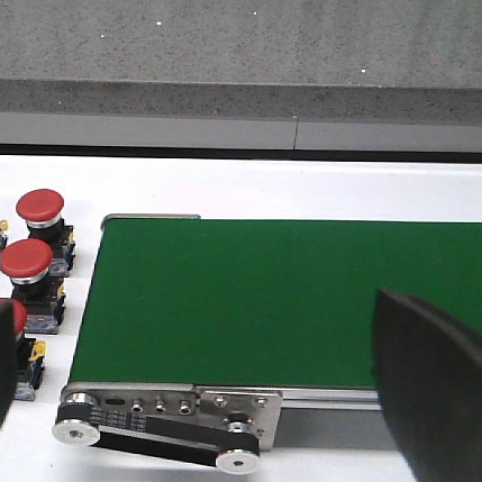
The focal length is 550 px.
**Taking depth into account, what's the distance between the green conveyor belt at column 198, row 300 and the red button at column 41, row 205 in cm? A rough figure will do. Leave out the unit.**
16

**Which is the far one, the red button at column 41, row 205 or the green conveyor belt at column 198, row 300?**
red button

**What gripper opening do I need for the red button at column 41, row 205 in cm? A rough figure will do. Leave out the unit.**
4

